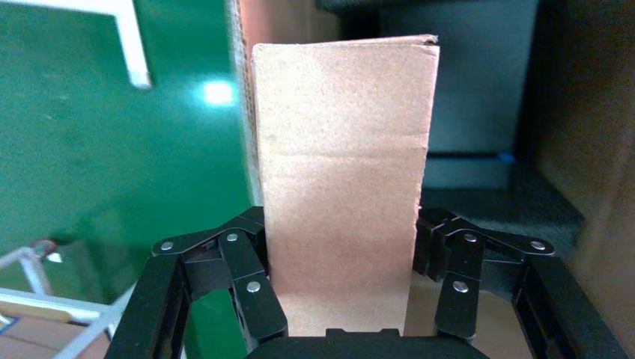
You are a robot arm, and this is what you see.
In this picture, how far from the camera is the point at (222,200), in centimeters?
approx. 101.1cm
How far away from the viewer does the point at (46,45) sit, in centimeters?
approx. 87.9cm
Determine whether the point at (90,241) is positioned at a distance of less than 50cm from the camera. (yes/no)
no
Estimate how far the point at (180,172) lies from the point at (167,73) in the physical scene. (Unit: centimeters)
approx. 29.6cm
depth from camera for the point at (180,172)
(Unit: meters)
approx. 0.996m
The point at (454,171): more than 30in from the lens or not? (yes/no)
no
